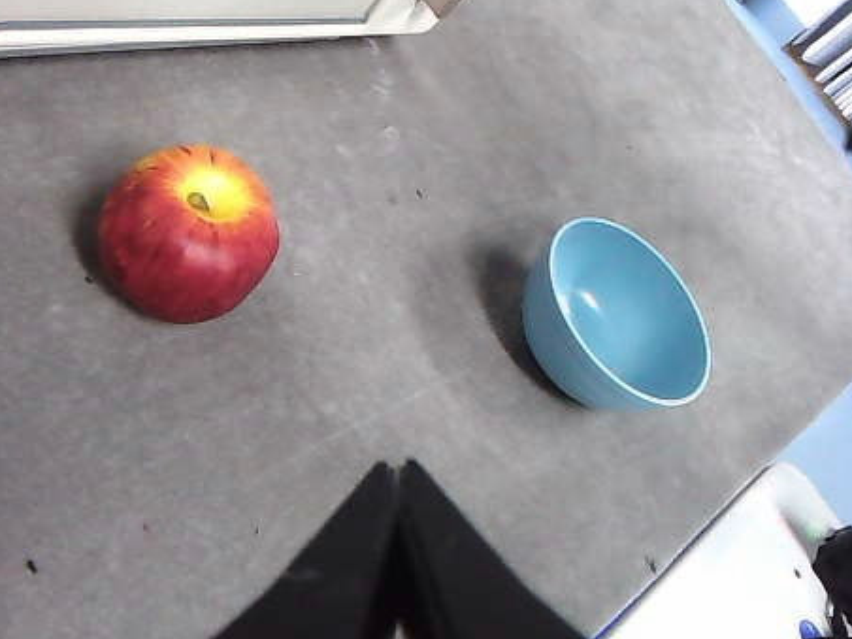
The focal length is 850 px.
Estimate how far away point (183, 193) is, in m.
0.34
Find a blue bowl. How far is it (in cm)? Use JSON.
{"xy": [613, 323], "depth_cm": 54.4}
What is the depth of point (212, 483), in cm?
36.0
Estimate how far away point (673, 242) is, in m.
0.67
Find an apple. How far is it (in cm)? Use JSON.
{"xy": [189, 230], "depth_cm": 34.1}
